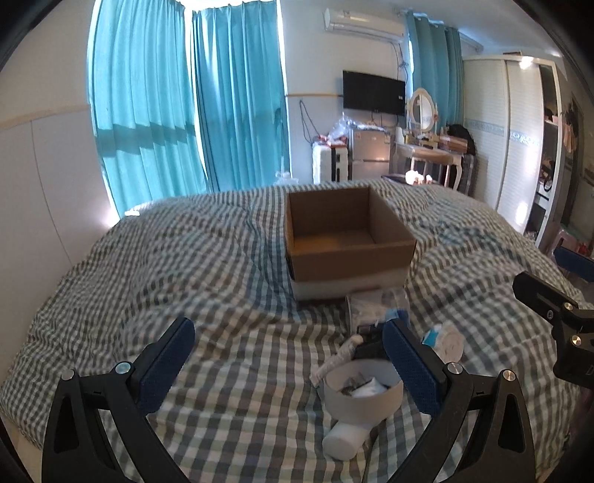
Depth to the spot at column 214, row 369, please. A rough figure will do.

19 cm, roughly.

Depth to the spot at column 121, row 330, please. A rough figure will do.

32 cm, roughly.

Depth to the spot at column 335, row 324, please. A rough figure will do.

32 cm, roughly.

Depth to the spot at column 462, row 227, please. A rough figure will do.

44 cm, roughly.

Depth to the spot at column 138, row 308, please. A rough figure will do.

29 cm, roughly.

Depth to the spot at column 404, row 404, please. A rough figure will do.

18 cm, roughly.

